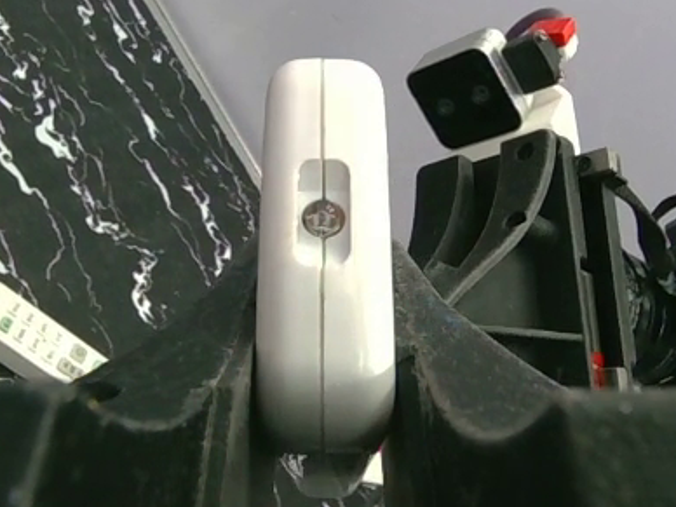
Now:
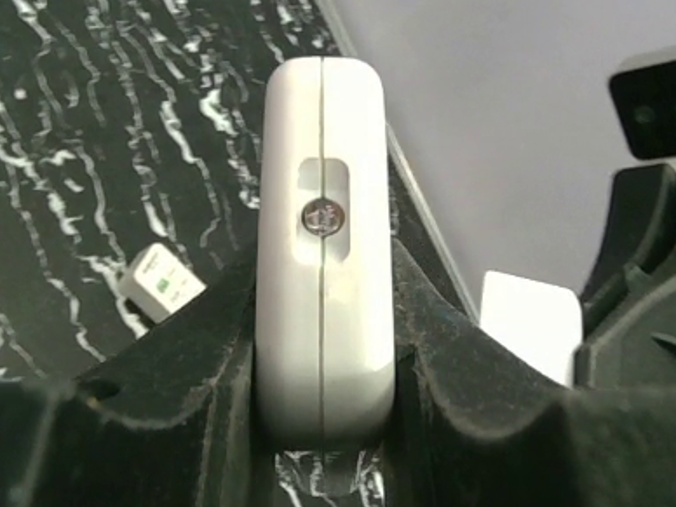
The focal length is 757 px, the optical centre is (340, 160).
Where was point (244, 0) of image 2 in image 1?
[76, 21]
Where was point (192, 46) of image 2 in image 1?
[20, 72]
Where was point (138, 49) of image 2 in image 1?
out of view
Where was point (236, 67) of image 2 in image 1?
[70, 90]
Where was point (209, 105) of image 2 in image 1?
[45, 132]
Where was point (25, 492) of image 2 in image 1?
on the gripper
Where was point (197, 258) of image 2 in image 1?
[42, 291]
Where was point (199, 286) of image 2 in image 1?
[50, 319]
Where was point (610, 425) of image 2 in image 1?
on the gripper
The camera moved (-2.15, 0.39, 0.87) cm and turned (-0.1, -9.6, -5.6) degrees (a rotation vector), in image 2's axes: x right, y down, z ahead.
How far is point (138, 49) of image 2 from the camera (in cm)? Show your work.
In image 1: out of view, so can't triangulate
Depth by eye ≈ 58.3 cm
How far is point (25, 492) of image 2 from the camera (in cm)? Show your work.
In image 1: it moves with the camera, so can't triangulate
Depth by eye ≈ 3.9 cm
